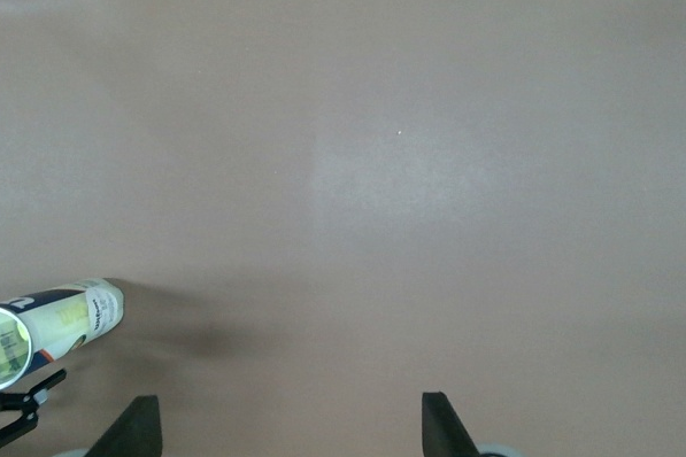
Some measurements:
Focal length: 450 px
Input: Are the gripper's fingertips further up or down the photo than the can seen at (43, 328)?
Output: Down
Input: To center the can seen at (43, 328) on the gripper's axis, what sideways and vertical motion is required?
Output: 23.8 centimetres to the left, then 4.8 centimetres down
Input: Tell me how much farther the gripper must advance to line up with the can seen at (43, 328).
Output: Approx. 23.3 centimetres
